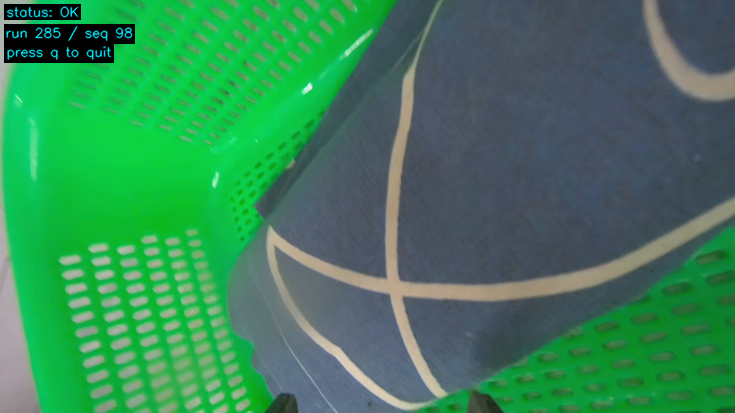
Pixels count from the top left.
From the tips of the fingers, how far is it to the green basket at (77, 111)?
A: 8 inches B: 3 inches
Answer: A: 8 inches
